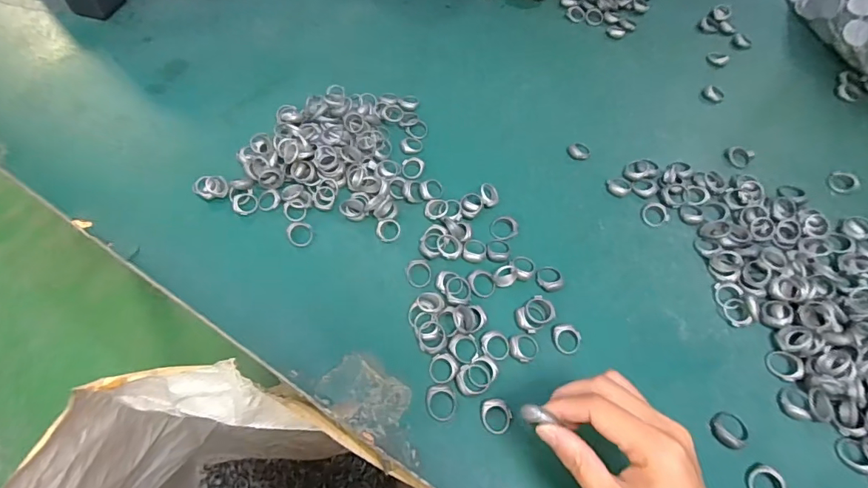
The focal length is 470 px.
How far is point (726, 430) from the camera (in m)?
0.34
